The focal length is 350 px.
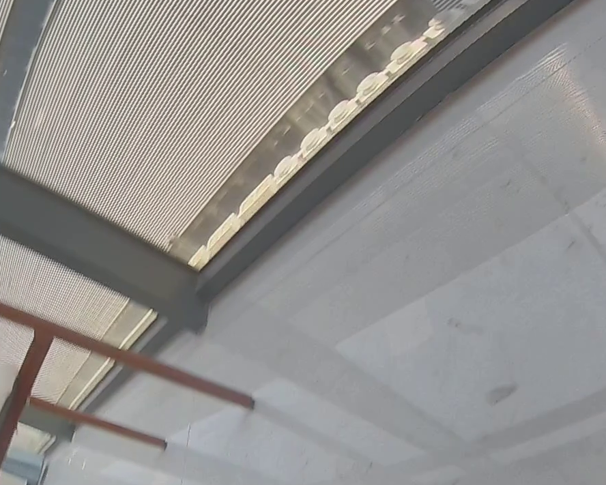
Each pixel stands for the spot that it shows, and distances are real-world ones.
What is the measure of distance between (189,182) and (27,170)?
35.9 cm

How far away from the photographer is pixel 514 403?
291 mm

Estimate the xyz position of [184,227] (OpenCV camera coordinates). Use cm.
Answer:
(-26.5, -4.2, 78.8)

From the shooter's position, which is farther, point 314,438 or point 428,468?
point 314,438

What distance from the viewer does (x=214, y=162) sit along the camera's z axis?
70.0 cm

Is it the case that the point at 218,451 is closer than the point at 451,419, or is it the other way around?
the point at 451,419

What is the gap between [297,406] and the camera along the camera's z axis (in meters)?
0.478

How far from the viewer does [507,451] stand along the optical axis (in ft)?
0.877

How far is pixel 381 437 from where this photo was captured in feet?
1.183

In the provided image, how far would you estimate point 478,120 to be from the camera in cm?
52.7

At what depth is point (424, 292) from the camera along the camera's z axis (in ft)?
1.448

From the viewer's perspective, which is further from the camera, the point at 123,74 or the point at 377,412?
the point at 123,74

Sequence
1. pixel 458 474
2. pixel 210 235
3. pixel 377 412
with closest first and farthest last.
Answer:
1. pixel 458 474
2. pixel 377 412
3. pixel 210 235

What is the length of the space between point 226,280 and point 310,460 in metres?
0.492

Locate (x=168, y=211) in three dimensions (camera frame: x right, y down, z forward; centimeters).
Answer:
(-28.8, -7.9, 75.5)

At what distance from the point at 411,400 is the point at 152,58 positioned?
25.35 inches

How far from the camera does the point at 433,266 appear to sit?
0.452 m

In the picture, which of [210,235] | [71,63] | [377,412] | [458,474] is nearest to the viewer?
[458,474]

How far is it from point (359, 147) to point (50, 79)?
0.564 m

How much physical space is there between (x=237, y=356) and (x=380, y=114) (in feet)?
1.677

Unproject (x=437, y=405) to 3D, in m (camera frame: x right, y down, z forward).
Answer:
(0.148, 0.158, 0.342)

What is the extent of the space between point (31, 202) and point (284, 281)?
53.6 cm

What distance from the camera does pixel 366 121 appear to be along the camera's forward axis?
2.100ft
